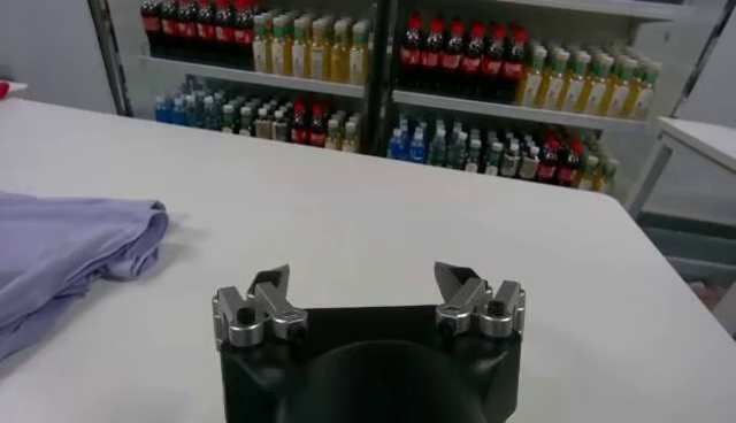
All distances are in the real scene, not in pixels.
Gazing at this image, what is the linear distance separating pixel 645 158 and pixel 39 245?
1.754 metres

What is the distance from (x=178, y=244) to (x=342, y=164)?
28.8 cm

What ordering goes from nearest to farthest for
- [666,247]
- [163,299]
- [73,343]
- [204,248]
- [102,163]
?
[73,343]
[163,299]
[204,248]
[102,163]
[666,247]

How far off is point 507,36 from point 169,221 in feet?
4.171

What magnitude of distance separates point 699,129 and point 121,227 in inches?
56.02

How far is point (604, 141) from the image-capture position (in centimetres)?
157.8

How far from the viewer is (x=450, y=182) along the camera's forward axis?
0.612 metres

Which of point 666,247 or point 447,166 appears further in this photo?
point 666,247

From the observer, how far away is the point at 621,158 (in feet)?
5.006

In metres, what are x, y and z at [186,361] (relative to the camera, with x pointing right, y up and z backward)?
(-0.146, -0.115, -0.299)

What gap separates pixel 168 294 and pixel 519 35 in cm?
134.8

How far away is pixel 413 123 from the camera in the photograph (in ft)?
5.270

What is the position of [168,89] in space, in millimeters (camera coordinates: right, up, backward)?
(-887, 552, -1649)

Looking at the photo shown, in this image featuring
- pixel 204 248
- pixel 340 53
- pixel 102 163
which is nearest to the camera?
pixel 204 248

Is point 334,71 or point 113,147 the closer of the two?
point 113,147

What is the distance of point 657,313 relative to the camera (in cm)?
39.5

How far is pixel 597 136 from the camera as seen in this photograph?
1.616 meters

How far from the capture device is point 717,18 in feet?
3.545

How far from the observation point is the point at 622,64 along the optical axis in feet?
4.117

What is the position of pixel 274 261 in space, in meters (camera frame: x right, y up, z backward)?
(-0.105, -0.049, -0.409)

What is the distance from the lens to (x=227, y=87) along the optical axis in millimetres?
1683

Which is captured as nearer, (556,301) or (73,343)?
(73,343)

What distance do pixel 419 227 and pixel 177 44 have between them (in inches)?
55.37
